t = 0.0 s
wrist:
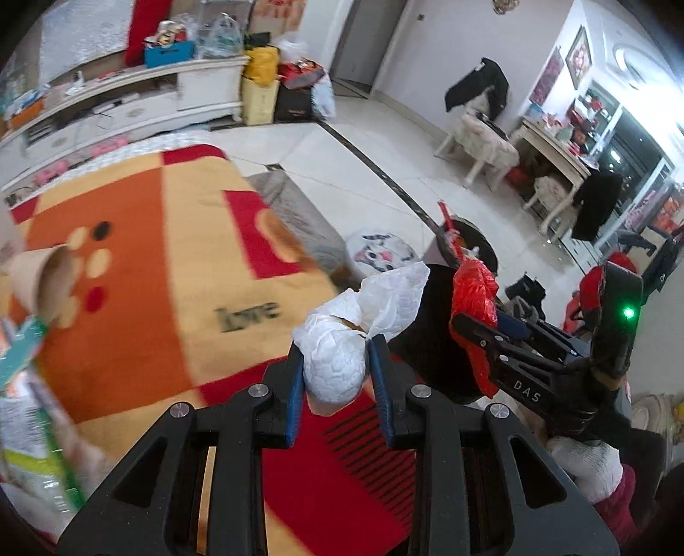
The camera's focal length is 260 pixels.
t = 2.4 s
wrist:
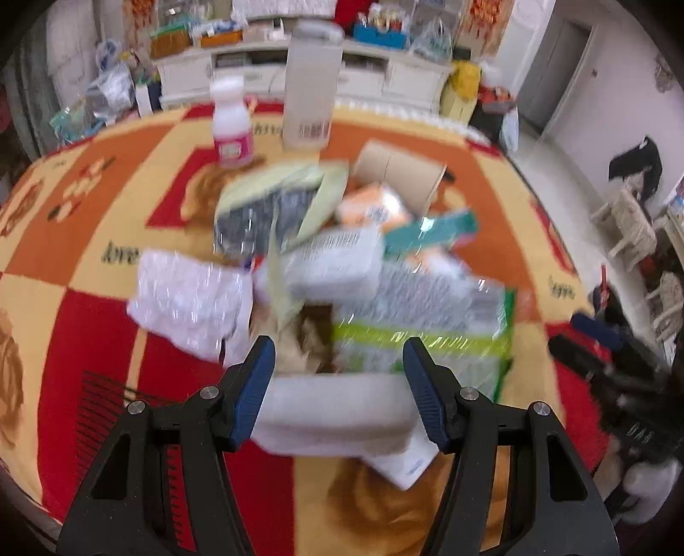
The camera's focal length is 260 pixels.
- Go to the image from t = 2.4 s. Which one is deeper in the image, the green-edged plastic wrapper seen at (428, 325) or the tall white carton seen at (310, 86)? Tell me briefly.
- The tall white carton.
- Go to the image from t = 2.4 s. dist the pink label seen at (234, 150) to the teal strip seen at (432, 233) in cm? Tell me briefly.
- 24.7 cm or so.
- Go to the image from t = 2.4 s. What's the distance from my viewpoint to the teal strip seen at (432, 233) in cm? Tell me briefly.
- It's about 18.3 cm away.
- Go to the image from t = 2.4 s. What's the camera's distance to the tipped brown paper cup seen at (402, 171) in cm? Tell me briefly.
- About 23.9 cm.
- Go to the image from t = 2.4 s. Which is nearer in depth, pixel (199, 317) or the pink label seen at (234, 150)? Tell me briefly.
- Pixel (199, 317) is nearer the lens.
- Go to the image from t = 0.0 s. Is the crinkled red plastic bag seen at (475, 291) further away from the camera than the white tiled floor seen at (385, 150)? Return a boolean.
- false
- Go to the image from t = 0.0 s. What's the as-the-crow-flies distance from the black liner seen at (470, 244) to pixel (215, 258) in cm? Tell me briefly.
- That's roughly 89.8 cm.
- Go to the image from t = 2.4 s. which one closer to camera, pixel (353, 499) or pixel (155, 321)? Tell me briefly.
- Pixel (353, 499), I think.
